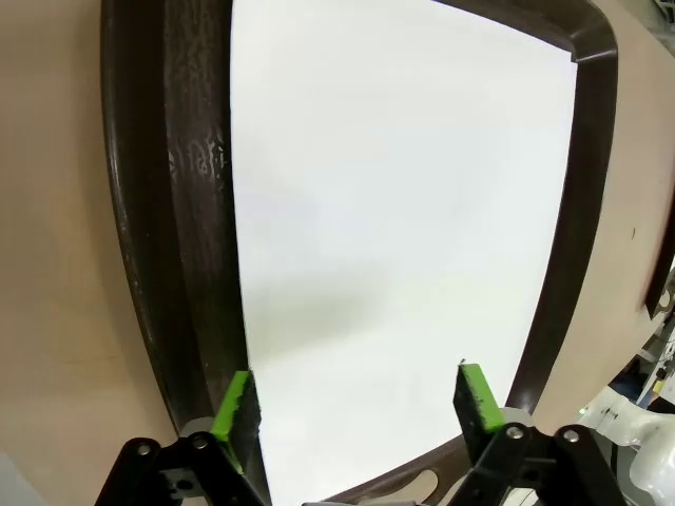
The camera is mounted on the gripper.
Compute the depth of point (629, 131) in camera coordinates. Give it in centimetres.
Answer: ~28.0 centimetres.
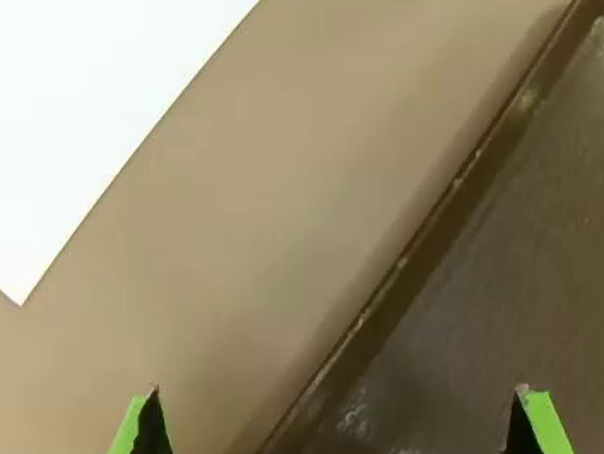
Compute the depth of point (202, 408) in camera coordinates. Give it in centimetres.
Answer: ~24.1 centimetres.
